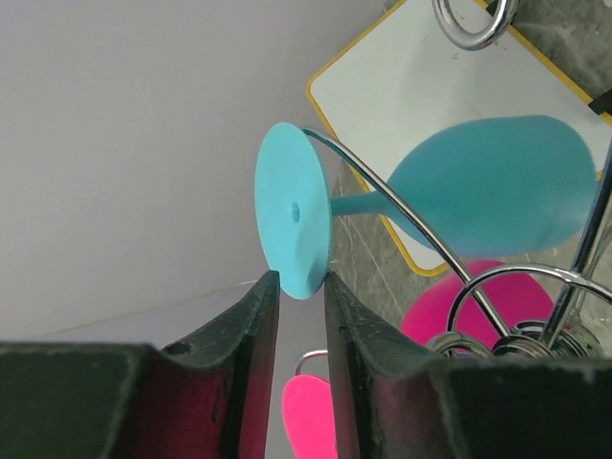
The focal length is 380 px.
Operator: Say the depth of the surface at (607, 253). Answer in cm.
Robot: Approximately 34.8 cm.
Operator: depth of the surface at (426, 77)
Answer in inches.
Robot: Estimated at 16.1 in.
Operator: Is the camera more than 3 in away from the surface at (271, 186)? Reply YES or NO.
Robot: YES
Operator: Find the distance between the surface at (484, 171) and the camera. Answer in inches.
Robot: The surface at (484, 171) sits about 7.3 in away.
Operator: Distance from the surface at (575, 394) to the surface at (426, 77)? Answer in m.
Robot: I get 0.433 m.
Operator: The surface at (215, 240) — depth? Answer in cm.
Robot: That's 62.5 cm.
